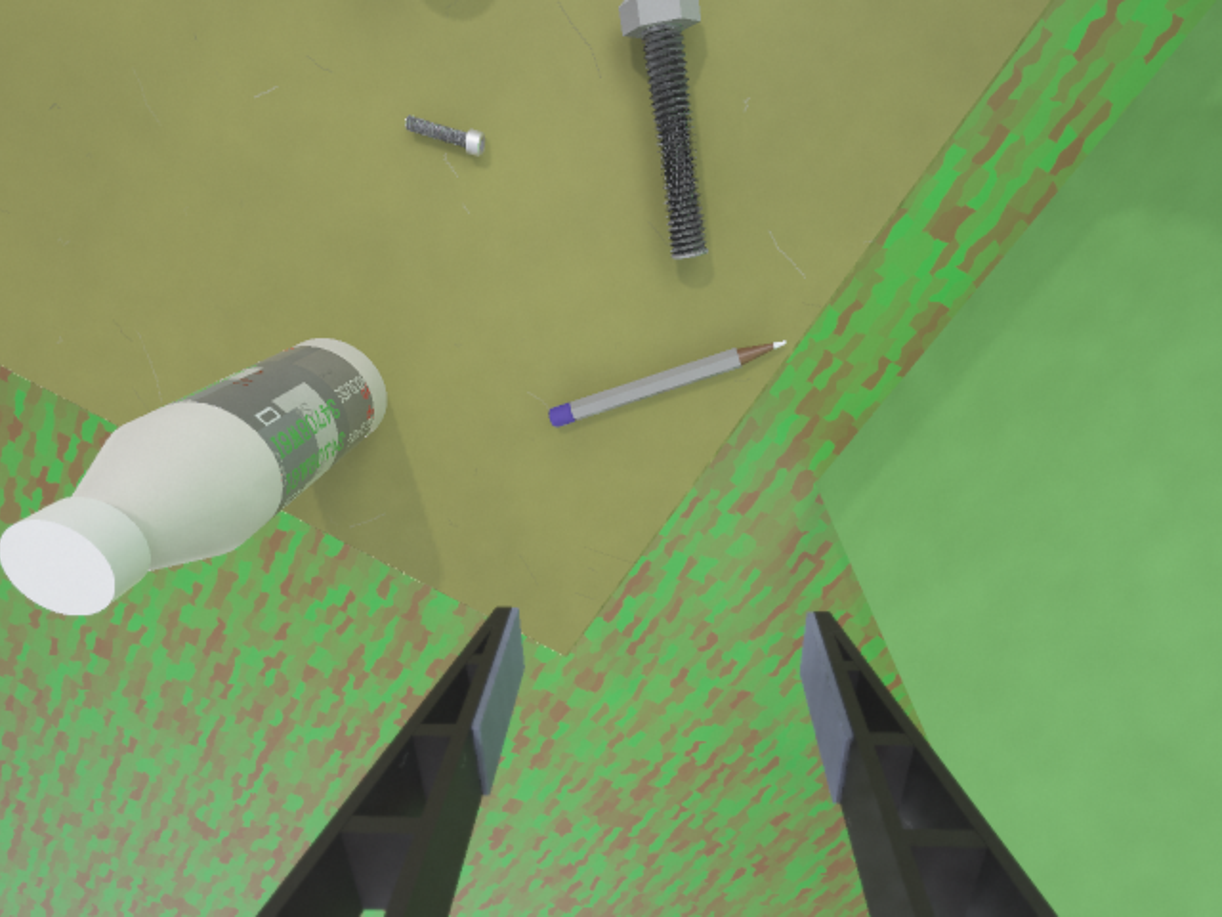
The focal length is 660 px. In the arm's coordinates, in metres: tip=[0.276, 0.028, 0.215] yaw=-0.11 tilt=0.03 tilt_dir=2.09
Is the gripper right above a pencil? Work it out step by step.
Pencil: pixel (657, 383)
Spot straight below the gripper: (669, 388)
Gap right in the image ≈ -0.005 m
Gap up in the image ≈ 0.002 m
Image right, in the arm's axes = (cos(yaw), sin(yaw)) = (cos(-0.11), sin(-0.11)) = (0.994, -0.110)
Image up, in the arm's axes = (-sin(yaw), cos(yaw)) = (0.110, 0.994)
Move = gap right * image right + gap up * image up = -0.005 * (0.994, -0.110) + 0.002 * (0.110, 0.994) = (-0.005, 0.003) m
New position = tip + move = (0.276, 0.028) + (-0.005, 0.003) = (0.271, 0.031) m
Length of the move = sqrt((-0.005)^2 + 0.003^2) = 0.006 m
Lined up (within 0.02 m)? 0.006 < 0.02, so yes
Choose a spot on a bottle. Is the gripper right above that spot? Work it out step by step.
Bottle: pixel (197, 476)
Spot straight below the gripper: (669, 388)
Gap right in the image ≈ -0.143 m
Gap up in the image ≈ 0.004 m
Image right, in the arm's axes = (cos(yaw), sin(yaw)) = (cos(-0.11), sin(-0.11)) = (0.994, -0.110)
Image up, in the arm's axes = (-sin(yaw), cos(yaw)) = (0.110, 0.994)
Move = gap right * image right + gap up * image up = -0.143 * (0.994, -0.110) + 0.004 * (0.110, 0.994) = (-0.142, 0.020) m
New position = tip + move = (0.276, 0.028) + (-0.142, 0.020) = (0.134, 0.048) m
Length of the move = sqrt((-0.142)^2 + 0.020^2) = 0.143 m
Lined up (within 0.02 m)? 0.143 >= 0.02, so no
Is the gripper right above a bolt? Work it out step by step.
Bolt: pixel (671, 109)
Spot straight below the gripper: (669, 388)
Gap right in the image ≈ -0.001 m
Gap up in the image ≈ 0.112 m
Image right, in the arm's axes = (cos(yaw), sin(yaw)) = (cos(-0.11), sin(-0.11)) = (0.994, -0.110)
Image up, in the arm's axes = (-sin(yaw), cos(yaw)) = (0.110, 0.994)
Move = gap right * image right + gap up * image up = -0.001 * (0.994, -0.110) + 0.112 * (0.110, 0.994) = (0.011, 0.111) m
New position = tip + move = (0.276, 0.028) + (0.011, 0.111) = (0.287, 0.139) m
Length of the move = sqrt(0.011^2 + 0.111^2) = 0.112 m
Lined up (within 0.02 m)? 0.112 >= 0.02, so no
